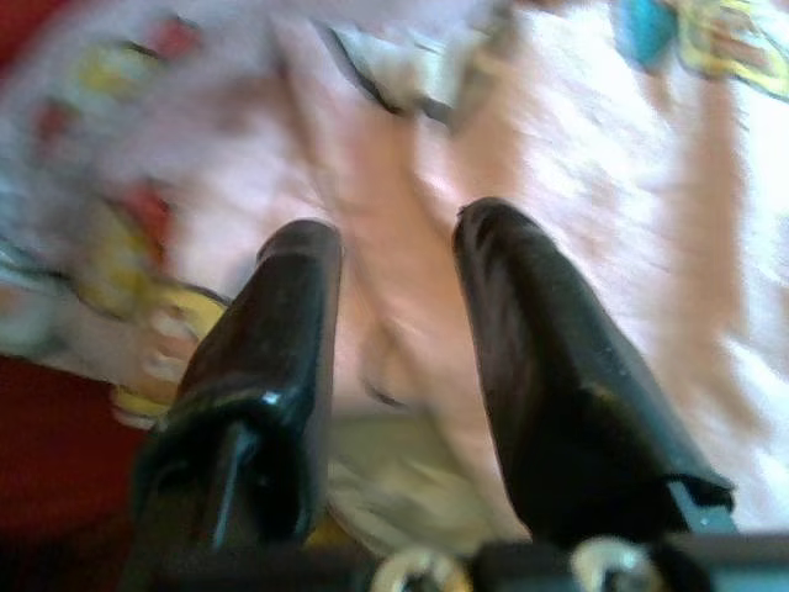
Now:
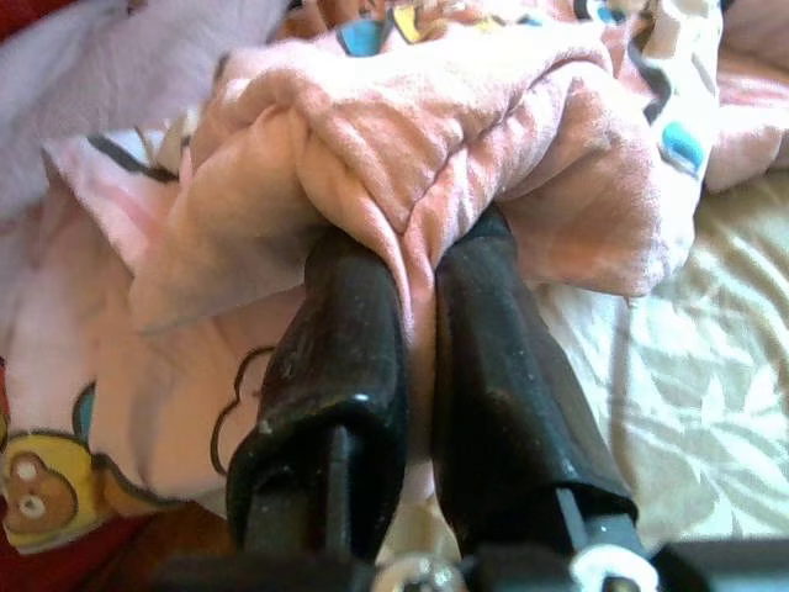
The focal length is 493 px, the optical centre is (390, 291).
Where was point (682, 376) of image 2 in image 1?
out of view
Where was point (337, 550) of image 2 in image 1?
on the gripper
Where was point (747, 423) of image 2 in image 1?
out of view
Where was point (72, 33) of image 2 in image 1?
out of view
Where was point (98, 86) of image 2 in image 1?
out of view
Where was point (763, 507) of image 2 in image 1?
out of view
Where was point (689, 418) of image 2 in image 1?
out of view
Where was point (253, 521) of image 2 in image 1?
on the gripper
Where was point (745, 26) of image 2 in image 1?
out of view
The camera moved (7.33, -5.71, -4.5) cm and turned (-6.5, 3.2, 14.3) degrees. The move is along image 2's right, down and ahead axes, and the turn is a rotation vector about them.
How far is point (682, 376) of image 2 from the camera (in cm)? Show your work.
Match in image 1: out of view, so can't triangulate
Depth by eye ≈ 28.9 cm
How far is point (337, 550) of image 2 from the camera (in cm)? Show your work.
Match in image 1: it moves with the camera, so can't triangulate
Depth by eye ≈ 6.3 cm
